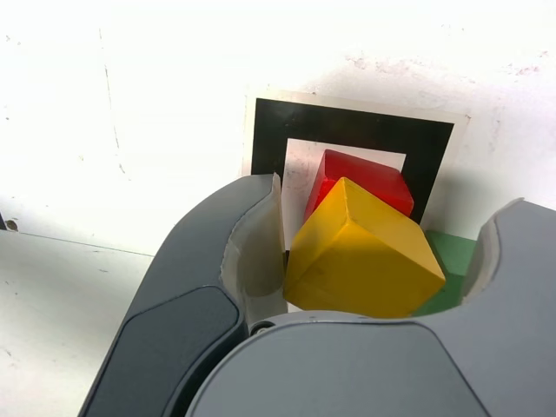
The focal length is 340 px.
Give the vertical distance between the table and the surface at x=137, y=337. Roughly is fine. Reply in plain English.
The surface at x=137, y=337 is 13cm above the table.

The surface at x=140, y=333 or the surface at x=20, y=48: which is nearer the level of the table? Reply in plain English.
The one that's lower is the surface at x=20, y=48.

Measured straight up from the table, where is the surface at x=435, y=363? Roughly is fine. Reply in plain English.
Relative to the table, the height of the surface at x=435, y=363 is 14cm.

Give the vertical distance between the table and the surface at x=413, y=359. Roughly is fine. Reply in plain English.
Relative to the table, the height of the surface at x=413, y=359 is 13cm.

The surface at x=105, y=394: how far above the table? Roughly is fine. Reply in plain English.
Relative to the table, the height of the surface at x=105, y=394 is 14cm.

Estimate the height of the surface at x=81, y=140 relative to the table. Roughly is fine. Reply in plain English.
Measured up from the table, the surface at x=81, y=140 is at 0cm.

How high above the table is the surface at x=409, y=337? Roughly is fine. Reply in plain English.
The surface at x=409, y=337 is 13cm above the table.

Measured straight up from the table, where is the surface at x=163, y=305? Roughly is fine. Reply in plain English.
Measured up from the table, the surface at x=163, y=305 is at 12cm.

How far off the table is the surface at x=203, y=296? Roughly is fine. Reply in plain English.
Relative to the table, the height of the surface at x=203, y=296 is 12cm.

